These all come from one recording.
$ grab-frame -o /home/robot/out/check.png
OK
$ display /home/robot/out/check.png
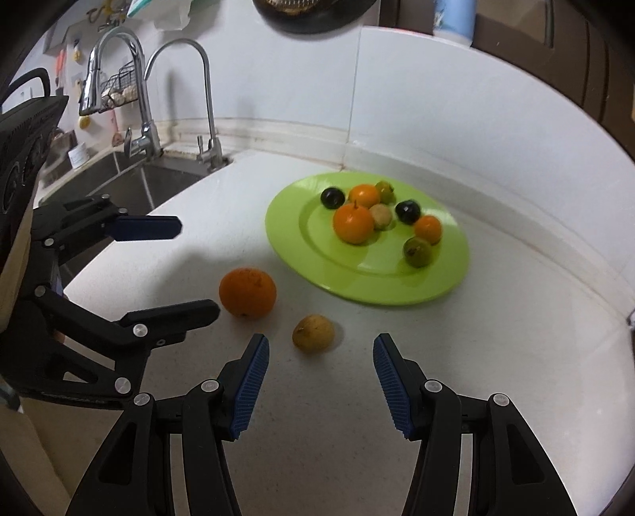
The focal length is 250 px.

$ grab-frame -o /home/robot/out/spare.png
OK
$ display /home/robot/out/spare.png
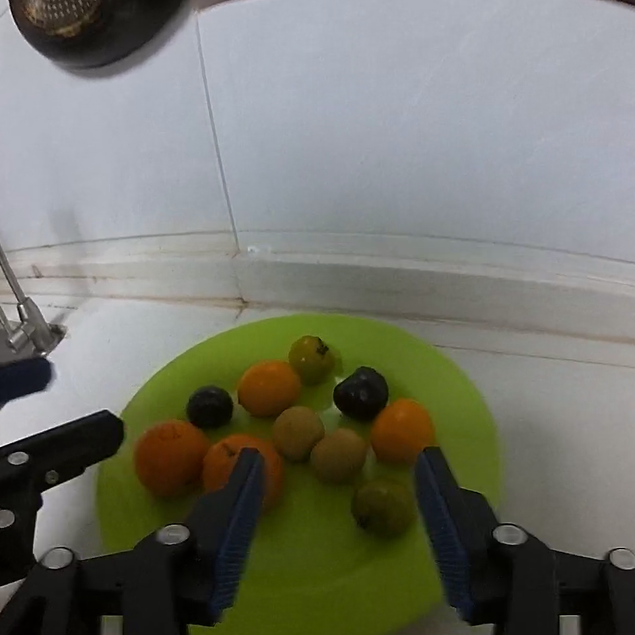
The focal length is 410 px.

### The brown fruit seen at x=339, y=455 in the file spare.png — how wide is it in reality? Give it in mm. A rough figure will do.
26 millimetres

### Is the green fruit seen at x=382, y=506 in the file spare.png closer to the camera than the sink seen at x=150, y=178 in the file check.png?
yes

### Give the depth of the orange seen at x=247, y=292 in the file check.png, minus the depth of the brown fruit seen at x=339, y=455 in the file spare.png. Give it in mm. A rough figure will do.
-35 millimetres

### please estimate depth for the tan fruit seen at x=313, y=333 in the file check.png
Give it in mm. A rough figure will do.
152 millimetres

